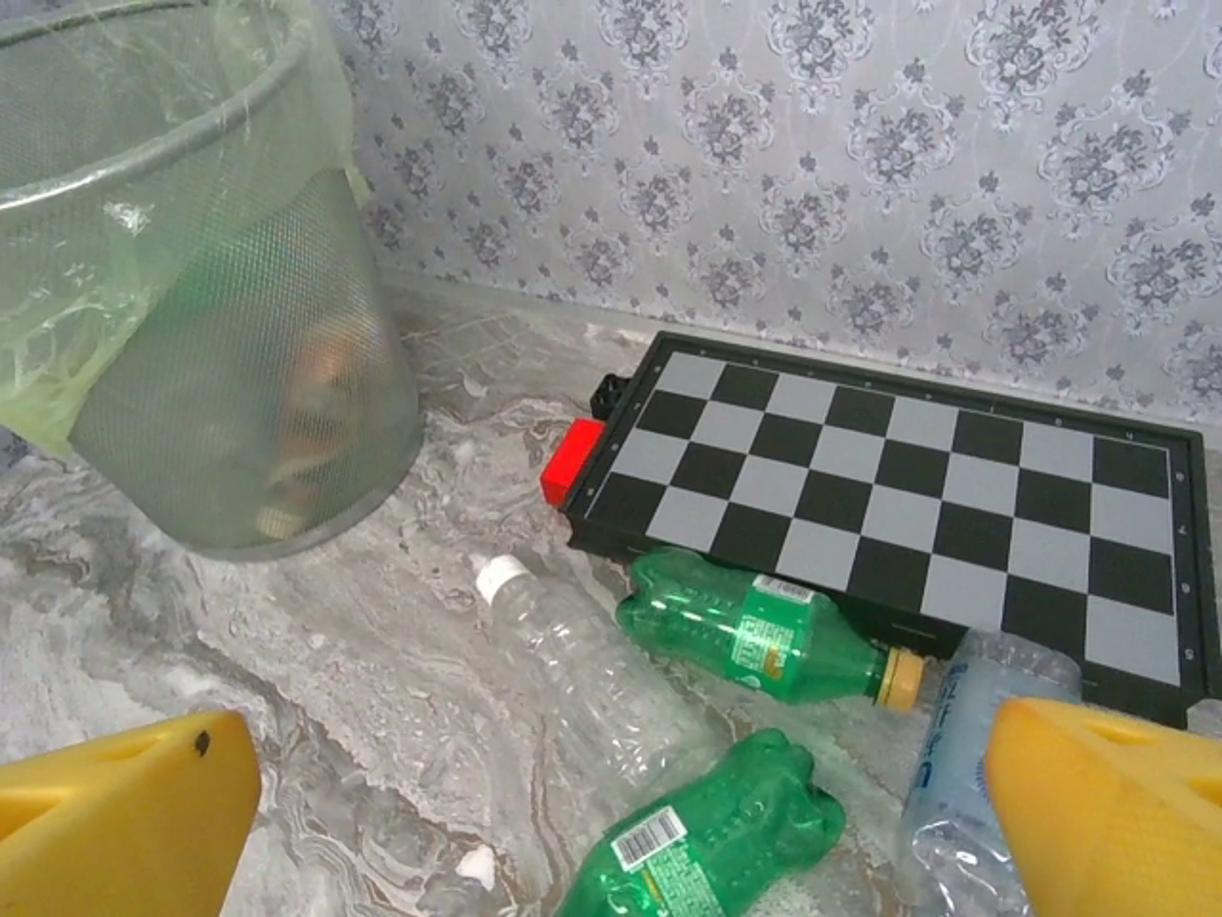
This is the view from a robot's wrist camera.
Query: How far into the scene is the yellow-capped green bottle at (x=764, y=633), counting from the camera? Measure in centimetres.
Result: Estimated at 38.0 centimetres.
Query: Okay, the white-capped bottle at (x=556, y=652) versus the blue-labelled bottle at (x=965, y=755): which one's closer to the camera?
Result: The blue-labelled bottle is the nearer one.
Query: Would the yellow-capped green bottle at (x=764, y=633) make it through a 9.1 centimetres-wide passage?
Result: Yep
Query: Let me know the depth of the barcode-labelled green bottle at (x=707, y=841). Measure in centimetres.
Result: Roughly 31.9 centimetres from the viewpoint.
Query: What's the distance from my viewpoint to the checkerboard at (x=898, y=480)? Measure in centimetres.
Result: Roughly 45.5 centimetres.
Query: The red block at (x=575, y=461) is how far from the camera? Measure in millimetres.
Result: Around 508 millimetres.
